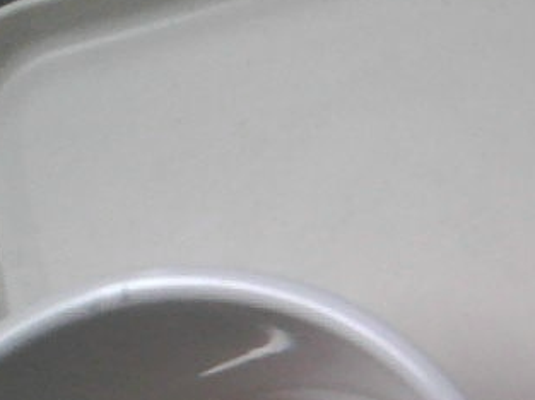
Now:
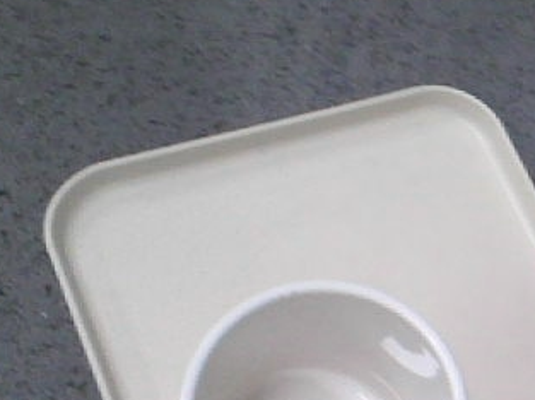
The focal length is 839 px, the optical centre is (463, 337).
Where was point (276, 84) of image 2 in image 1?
out of view
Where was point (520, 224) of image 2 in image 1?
out of view
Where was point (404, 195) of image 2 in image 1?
out of view
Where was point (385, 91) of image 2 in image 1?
out of view
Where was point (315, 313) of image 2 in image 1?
[245, 320]
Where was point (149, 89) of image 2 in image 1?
out of view
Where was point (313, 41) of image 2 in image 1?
out of view
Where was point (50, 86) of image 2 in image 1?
out of view
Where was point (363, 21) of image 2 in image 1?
out of view
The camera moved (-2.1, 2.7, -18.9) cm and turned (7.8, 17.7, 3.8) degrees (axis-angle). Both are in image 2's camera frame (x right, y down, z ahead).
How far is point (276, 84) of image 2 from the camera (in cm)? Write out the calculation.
In image 1: out of view, so can't triangulate
Depth by eye ≈ 42.2 cm
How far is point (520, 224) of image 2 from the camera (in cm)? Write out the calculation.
In image 1: out of view, so can't triangulate
Depth by eye ≈ 42.8 cm
